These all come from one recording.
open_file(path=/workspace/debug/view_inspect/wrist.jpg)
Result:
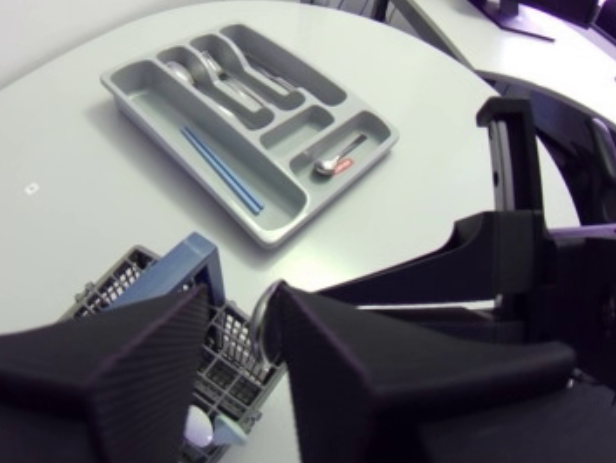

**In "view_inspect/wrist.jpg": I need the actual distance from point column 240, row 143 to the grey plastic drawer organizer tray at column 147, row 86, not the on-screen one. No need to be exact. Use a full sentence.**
The actual distance between point column 240, row 143 and the grey plastic drawer organizer tray at column 147, row 86 is close to 0.21 metres.

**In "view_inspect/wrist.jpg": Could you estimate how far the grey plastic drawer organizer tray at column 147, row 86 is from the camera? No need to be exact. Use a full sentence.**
From the lens, the grey plastic drawer organizer tray at column 147, row 86 is about 0.55 metres away.

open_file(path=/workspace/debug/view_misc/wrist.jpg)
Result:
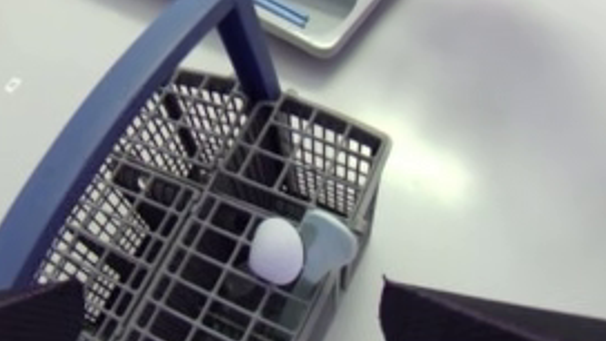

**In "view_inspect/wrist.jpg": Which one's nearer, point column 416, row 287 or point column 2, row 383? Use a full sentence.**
Of point column 416, row 287 and point column 2, row 383, the camera is closer to point column 2, row 383.

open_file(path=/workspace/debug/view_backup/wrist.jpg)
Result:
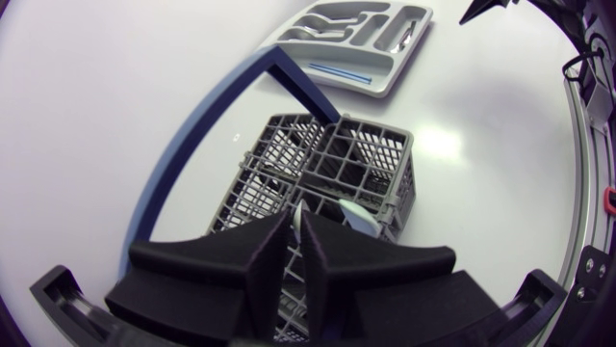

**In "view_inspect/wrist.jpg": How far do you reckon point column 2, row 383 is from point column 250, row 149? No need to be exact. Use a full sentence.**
The 3D distance between point column 2, row 383 and point column 250, row 149 comes to 0.46 metres.

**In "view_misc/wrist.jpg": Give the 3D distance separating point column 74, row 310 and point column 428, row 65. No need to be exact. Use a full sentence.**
The distance of point column 74, row 310 from point column 428, row 65 is about 0.38 metres.

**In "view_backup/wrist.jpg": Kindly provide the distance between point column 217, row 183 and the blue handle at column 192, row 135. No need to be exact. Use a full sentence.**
The 3D distance between point column 217, row 183 and the blue handle at column 192, row 135 comes to 0.36 metres.

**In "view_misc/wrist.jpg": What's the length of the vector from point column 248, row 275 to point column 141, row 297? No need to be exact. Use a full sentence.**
The actual distance between point column 248, row 275 and point column 141, row 297 is close to 0.05 metres.

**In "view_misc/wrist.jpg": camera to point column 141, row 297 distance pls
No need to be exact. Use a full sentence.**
In camera coordinates, point column 141, row 297 has a depth of 0.22 metres.

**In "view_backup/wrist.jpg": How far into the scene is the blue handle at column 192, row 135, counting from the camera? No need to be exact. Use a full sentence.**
The blue handle at column 192, row 135 has a depth from the camera of 0.09 metres.

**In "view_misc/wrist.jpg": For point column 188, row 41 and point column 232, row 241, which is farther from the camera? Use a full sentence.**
For point column 188, row 41 versus point column 232, row 241, the deeper object is point column 232, row 241.

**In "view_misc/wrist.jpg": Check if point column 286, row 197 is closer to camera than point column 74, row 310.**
No.

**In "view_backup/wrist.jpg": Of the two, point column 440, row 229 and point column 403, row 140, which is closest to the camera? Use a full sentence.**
Looking at point column 440, row 229 and point column 403, row 140, the camera sits closer to point column 403, row 140.

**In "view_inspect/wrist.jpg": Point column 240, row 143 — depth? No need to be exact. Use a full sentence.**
The range from the camera to point column 240, row 143 is 0.49 metres.

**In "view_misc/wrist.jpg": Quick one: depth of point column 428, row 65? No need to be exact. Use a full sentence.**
Point column 428, row 65 has a depth from the camera of 0.42 metres.

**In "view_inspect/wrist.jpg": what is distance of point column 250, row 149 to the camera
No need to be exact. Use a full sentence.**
From where the picture was taken, point column 250, row 149 is about 0.48 metres away.

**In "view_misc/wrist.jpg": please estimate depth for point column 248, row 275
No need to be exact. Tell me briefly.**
Point column 248, row 275 is at a depth of 0.22 metres.

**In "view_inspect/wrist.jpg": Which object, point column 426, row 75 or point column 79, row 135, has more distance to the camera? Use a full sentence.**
Seen from the camera, of point column 426, row 75 and point column 79, row 135 the further one is point column 426, row 75.

